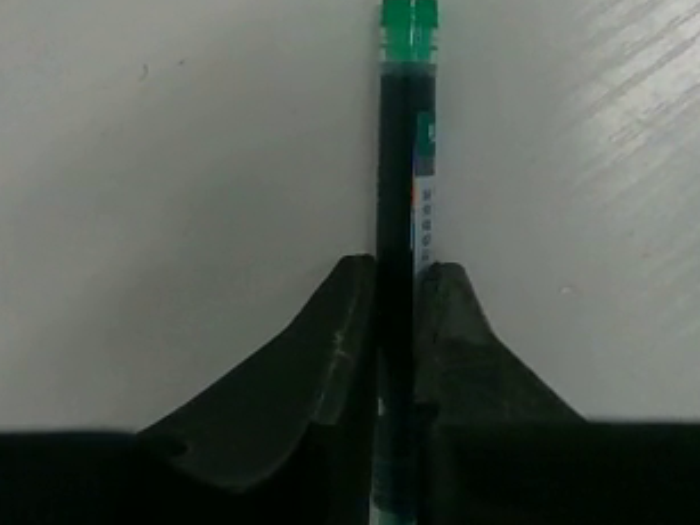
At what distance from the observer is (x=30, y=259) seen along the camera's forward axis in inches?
6.35

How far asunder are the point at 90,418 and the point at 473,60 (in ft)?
0.301

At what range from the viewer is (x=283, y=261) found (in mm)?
153

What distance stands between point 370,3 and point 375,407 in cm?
6.5

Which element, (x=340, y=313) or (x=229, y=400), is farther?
(x=340, y=313)

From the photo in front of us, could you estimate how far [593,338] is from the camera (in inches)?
5.75

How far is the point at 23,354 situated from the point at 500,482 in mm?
145

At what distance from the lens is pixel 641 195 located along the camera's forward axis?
0.140 metres

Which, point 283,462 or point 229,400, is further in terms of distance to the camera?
point 229,400

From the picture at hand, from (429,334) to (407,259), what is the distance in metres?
0.038

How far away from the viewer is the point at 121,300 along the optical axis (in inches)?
6.29

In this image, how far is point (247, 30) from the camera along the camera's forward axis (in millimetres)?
147

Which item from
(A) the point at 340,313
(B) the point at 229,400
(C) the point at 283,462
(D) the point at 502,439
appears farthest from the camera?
(A) the point at 340,313

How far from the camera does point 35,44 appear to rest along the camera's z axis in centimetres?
15.4

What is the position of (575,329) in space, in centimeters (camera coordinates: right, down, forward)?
(3.7, 1.1, 14.6)

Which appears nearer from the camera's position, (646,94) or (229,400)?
(229,400)

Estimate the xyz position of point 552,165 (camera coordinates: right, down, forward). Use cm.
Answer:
(3.3, -1.6, 14.2)

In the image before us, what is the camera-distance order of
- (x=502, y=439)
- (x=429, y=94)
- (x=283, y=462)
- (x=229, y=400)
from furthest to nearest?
(x=429, y=94)
(x=229, y=400)
(x=283, y=462)
(x=502, y=439)

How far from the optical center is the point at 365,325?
12.4 centimetres

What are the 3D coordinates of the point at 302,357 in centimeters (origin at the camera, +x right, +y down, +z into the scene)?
(-0.5, 1.0, 10.2)

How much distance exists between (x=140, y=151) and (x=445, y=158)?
0.052m

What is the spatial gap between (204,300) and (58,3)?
56mm

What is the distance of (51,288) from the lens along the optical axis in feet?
0.530
